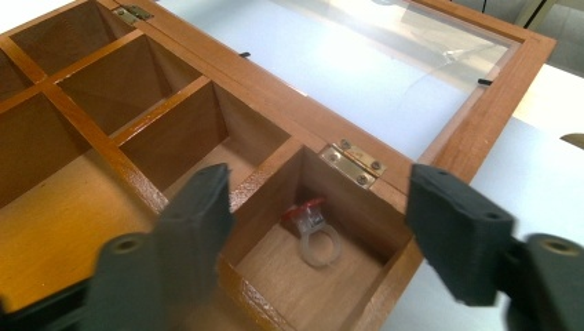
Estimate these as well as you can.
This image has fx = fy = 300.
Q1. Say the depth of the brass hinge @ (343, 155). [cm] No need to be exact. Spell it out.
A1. thirteen centimetres

